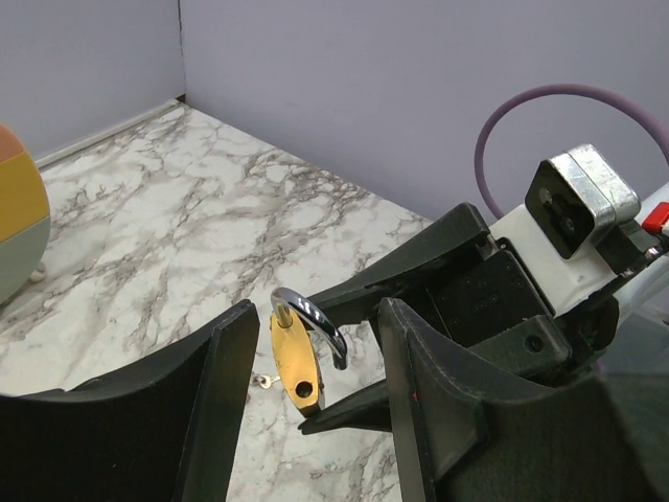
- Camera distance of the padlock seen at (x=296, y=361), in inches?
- 7.1 inches
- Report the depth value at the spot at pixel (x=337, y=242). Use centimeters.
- 65.7 centimeters
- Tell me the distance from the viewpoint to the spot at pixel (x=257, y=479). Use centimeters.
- 40.1 centimeters
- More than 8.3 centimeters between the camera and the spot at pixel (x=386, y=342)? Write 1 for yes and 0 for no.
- 1
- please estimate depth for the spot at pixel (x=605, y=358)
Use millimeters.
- 595 millimeters
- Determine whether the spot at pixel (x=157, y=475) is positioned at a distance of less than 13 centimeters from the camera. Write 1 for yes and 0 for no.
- 1
